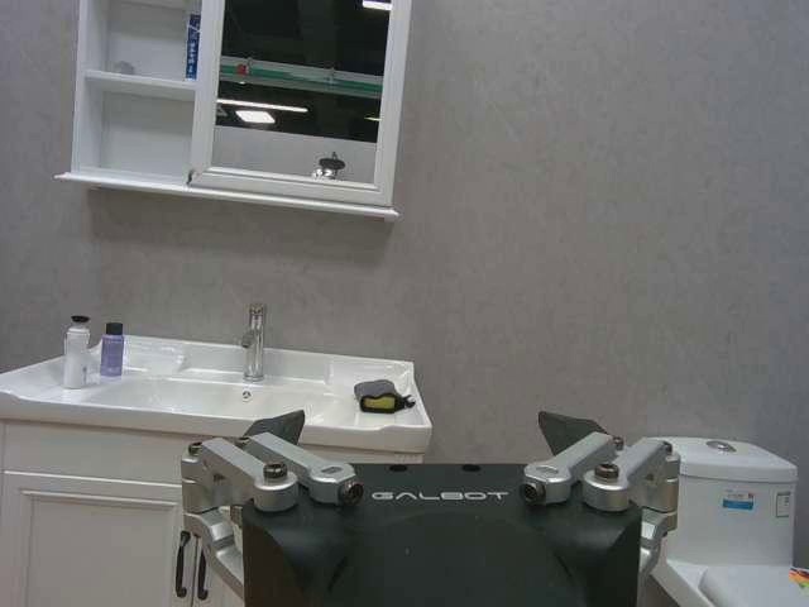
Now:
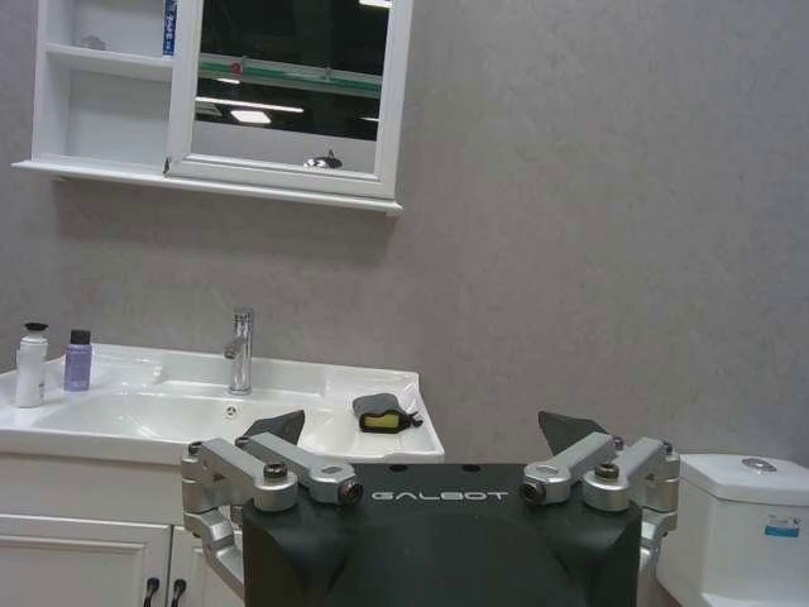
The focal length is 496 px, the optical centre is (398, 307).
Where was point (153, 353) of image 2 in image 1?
[177, 343]
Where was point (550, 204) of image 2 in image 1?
[533, 210]
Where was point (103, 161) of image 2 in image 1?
[132, 172]
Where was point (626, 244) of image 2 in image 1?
[602, 247]
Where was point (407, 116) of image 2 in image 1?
[404, 131]
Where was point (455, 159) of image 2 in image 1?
[447, 170]
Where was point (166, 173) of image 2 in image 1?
[189, 184]
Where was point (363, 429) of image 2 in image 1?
[363, 409]
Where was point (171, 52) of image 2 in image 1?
[193, 76]
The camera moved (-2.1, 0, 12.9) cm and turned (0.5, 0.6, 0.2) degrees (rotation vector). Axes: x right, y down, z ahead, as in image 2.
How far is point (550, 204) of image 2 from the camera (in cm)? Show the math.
In image 1: (533, 210)
Lens distortion: small
Without the rotation = (533, 210) rotated by (-0.5, -0.6, -0.2) degrees = (527, 214)
Shift in x = 527 - 550 = -23 px
Pixels from centre = 527 - 398 = 129 px
Depth = (focal length * move right - pixels from centre * move ahead) / shift = (496 * (-2.1) - 129 * 12.9) / (-23) = (-1041.6 - 1664.1) / (-23) = -2705.7 / (-23) = 117.6 cm
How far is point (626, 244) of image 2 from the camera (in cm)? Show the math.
In image 1: (602, 247)
Lens distortion: small
Without the rotation = (602, 247) rotated by (-0.5, -0.6, -0.2) degrees = (596, 251)
Shift in x = 596 - 626 = -30 px
Pixels from centre = 596 - 398 = 198 px
Depth = (focal length * move right - pixels from centre * move ahead) / shift = (496 * (-2.1) - 198 * 12.9) / (-30) = (-1041.6 - 2554.2) / (-30) = -3595.8 / (-30) = 119.9 cm
